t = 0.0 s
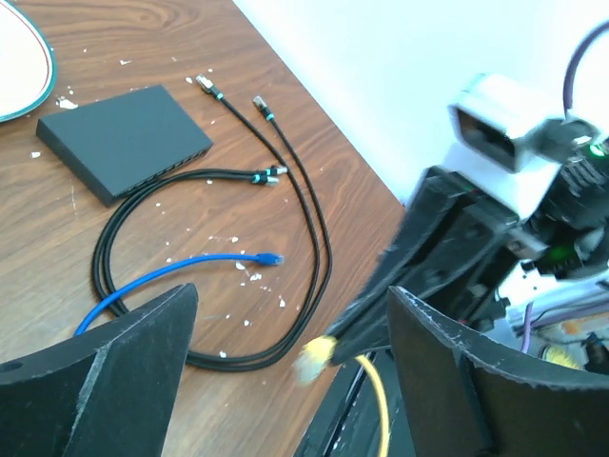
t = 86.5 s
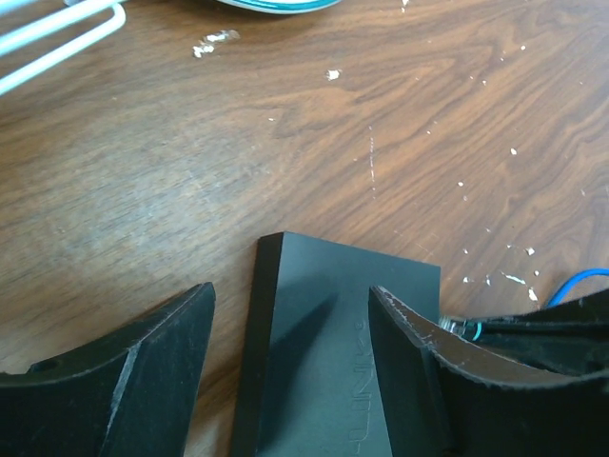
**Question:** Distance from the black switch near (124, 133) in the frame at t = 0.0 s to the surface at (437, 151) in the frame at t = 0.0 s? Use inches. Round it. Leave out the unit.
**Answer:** 23

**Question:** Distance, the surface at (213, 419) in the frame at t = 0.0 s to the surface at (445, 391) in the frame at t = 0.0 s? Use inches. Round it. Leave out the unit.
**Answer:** 12

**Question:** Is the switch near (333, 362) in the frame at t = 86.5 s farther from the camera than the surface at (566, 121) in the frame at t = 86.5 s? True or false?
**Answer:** false

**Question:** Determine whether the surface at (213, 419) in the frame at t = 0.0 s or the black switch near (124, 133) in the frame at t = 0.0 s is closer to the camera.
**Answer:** surface at (213, 419) in the frame at t = 0.0 s

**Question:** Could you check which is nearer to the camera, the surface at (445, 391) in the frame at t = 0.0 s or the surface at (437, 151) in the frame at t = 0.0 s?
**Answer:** surface at (445, 391) in the frame at t = 0.0 s

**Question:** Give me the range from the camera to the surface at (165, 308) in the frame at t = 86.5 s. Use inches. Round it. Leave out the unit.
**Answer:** 4

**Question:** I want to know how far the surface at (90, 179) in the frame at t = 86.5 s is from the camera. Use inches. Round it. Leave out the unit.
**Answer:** 6

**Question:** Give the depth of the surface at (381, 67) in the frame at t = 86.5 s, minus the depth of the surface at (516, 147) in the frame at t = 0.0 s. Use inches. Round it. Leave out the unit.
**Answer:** 2

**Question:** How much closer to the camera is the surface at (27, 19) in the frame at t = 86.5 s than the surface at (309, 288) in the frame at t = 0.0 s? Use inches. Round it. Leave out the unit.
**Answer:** 14

